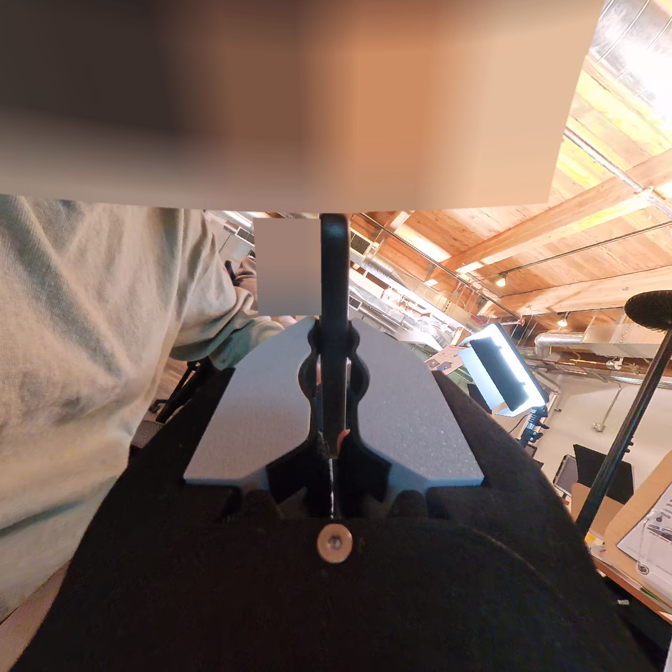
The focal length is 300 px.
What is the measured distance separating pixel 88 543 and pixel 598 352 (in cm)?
496.4

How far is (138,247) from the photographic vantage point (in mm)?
250

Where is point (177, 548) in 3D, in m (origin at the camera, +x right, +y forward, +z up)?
(-0.026, 0.049, -0.035)

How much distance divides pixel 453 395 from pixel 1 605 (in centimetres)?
23.4

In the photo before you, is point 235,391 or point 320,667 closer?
point 320,667

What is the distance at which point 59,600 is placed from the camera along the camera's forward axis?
0.046 meters

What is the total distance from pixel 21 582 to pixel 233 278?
85.0cm

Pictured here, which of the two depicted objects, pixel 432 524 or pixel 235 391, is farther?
pixel 235 391

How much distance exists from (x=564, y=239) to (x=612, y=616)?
4.410 m

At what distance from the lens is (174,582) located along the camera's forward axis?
45 mm

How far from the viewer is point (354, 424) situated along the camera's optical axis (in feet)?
0.250

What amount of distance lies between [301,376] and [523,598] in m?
0.068

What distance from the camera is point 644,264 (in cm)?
320.3

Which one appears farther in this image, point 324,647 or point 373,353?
point 373,353

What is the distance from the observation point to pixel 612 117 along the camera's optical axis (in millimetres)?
2190

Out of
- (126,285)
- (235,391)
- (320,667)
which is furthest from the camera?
(126,285)

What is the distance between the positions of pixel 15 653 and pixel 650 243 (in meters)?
4.392

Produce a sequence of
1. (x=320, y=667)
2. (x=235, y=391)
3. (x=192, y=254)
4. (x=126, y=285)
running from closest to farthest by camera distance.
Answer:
(x=320, y=667) → (x=235, y=391) → (x=126, y=285) → (x=192, y=254)

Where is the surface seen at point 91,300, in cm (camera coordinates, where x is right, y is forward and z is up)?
(-17.3, 20.9, 2.5)

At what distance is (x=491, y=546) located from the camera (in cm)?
5.0

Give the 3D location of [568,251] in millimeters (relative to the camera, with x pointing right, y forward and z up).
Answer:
(2768, 3578, 1005)

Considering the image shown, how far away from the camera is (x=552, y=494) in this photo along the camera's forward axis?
0.061 meters

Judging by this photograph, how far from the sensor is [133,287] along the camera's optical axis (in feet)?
0.815
